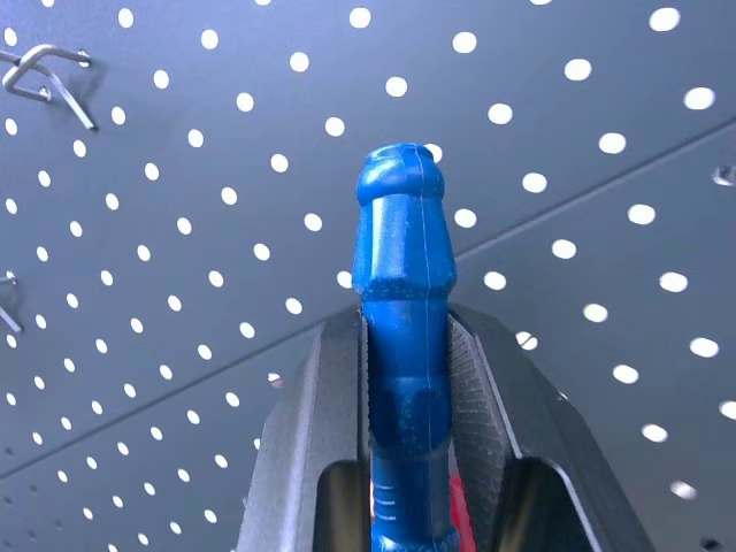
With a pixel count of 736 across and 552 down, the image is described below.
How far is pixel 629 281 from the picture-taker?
0.14 metres

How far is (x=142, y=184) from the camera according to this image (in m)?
0.18

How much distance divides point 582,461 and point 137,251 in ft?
0.60

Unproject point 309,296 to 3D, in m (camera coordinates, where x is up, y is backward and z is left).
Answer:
(-0.007, -0.173, 0.022)

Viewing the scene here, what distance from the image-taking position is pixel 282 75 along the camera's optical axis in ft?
0.51

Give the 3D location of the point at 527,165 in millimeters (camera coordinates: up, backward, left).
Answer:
(35, -141, -49)

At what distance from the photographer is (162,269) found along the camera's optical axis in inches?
7.41

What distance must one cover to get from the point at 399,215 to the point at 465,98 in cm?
7.2

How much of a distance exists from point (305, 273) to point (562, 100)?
10.3cm

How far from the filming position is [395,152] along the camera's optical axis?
93 mm

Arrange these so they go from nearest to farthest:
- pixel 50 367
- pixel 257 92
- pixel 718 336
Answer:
pixel 718 336
pixel 257 92
pixel 50 367

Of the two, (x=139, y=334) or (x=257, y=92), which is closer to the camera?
(x=257, y=92)

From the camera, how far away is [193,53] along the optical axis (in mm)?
162

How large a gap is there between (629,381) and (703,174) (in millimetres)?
67

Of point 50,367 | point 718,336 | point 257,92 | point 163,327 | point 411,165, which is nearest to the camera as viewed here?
point 411,165

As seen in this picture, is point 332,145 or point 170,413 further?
point 170,413

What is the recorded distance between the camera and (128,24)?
0.17 meters

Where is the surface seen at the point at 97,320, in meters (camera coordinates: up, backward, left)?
(-0.019, -0.205, 0.123)

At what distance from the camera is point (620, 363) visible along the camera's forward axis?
147mm

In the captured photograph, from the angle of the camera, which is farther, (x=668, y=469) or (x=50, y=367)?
(x=50, y=367)

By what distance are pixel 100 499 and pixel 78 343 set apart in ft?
0.29

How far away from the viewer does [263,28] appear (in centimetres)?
15.4

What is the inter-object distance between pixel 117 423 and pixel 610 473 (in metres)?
0.23
